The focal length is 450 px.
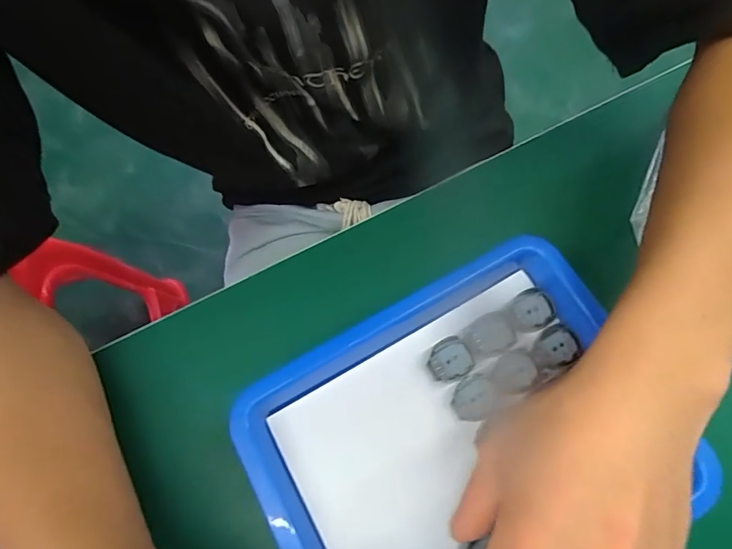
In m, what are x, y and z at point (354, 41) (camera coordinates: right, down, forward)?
(-0.006, -0.141, 0.273)

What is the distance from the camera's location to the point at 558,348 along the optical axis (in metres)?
0.267

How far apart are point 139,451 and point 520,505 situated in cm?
21.0

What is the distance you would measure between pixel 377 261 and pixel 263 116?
0.451 ft

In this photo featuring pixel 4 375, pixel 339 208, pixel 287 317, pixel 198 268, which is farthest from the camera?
pixel 198 268

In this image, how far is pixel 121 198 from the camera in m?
1.136

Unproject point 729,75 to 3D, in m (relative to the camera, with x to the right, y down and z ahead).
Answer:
(0.175, -0.096, 0.207)

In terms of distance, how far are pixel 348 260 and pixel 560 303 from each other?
0.163 metres

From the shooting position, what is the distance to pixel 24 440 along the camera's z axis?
220mm

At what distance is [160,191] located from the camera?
1.161 meters

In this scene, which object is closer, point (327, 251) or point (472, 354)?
point (472, 354)

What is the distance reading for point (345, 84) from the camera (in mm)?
303

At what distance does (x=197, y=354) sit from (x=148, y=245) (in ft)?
3.011

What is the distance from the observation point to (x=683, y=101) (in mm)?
238

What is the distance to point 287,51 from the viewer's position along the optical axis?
0.267 metres

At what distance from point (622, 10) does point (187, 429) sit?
360 mm

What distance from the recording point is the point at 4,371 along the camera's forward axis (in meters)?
0.234

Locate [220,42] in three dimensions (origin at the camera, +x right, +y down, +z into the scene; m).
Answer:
(-0.086, -0.138, 0.274)

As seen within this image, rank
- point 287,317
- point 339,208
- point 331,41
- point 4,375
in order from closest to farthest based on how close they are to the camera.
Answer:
point 4,375 < point 331,41 < point 287,317 < point 339,208

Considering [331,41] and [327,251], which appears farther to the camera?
[327,251]

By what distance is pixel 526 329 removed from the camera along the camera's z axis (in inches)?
10.72

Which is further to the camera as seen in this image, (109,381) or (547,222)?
(547,222)

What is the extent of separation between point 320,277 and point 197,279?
851 millimetres
